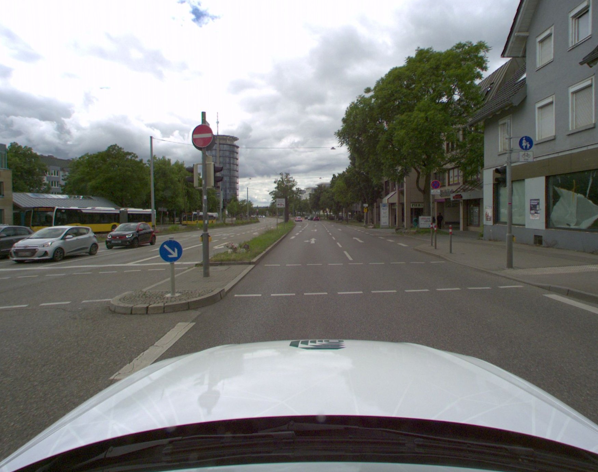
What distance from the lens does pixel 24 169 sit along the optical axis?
57007mm

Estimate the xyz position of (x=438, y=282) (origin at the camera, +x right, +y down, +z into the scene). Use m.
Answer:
(3.15, 1.02, 7.38)

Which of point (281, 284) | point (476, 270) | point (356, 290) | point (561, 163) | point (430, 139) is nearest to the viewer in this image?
point (356, 290)

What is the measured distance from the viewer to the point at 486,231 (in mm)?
17576

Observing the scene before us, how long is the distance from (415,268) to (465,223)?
77.3ft

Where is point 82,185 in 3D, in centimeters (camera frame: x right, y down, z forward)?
(-3569, -840, 5591)

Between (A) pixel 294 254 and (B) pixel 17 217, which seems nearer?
(A) pixel 294 254

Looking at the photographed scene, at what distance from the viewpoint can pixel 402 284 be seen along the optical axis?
24.5 ft

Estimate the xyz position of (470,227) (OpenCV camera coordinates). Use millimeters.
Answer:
(15585, -809, 29255)

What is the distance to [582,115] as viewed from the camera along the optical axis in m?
11.0

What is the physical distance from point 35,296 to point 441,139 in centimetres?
2462

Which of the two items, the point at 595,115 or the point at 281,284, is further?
the point at 595,115

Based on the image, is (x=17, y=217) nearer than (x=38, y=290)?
No

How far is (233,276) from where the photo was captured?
334 inches

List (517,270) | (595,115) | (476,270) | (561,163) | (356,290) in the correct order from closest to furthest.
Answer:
1. (356,290)
2. (517,270)
3. (476,270)
4. (595,115)
5. (561,163)

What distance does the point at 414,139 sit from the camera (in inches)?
844

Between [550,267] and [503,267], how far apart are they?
108cm

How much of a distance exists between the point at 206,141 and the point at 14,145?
73.3 metres

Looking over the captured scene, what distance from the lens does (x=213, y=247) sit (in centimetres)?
1934

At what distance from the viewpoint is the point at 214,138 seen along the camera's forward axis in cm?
868

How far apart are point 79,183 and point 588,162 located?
209 feet

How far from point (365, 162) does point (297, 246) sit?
11.8m

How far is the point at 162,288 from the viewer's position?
6929 millimetres
